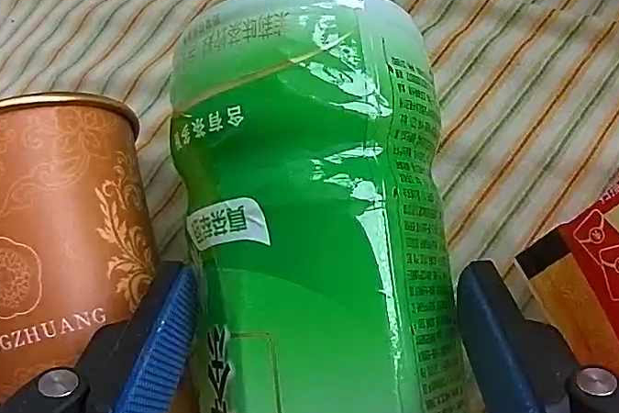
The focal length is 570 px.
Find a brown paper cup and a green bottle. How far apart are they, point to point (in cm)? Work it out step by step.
Brown paper cup: pixel (25, 194), depth ~ 10.7 cm
Green bottle: pixel (304, 127), depth ~ 10.6 cm
Difference across the image ~ 6.1 cm
Depth difference = 10.7 - 10.6 = 0.1 cm
Distance = sqrt(difference across the image**2 + depth difference**2) = sqrt(6.1**2 + 0.1**2) = 6.1 cm
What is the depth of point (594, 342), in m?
0.09
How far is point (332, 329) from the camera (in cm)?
9.6
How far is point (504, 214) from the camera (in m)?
0.15
